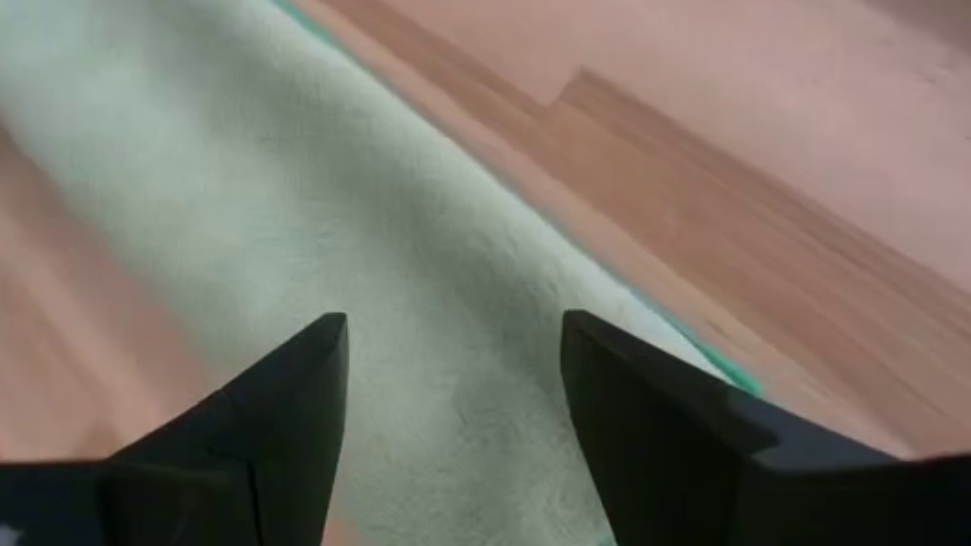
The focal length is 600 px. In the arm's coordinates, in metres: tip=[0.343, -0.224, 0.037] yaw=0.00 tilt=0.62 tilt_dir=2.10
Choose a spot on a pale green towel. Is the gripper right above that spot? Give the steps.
Pale green towel: at (289, 203)
Spot straight below the gripper: (500, 337)
Error right in the picture ≈ -0.061 m
Error up in the picture ≈ 0.039 m
Picture right, in the arm's axes = (cos(yaw), sin(yaw)) = (cos(0.00), sin(0.00)) = (1.000, 0.000)
Picture up, in the arm's axes = (-sin(yaw), cos(yaw)) = (0.000, 1.000)
Move = error right · picture right + error up · picture up = -0.061 · (1.000, 0.000) + 0.039 · (0.000, 1.000) = (-0.061, 0.039) m
Target = tip + move = (0.343, -0.224) + (-0.061, 0.039) = (0.282, -0.185) m
Distance to move = √((-0.061)² + 0.039²) = 0.072 m
Lined up (within 0.02 m)? 0.072 ≥ 0.02, so no
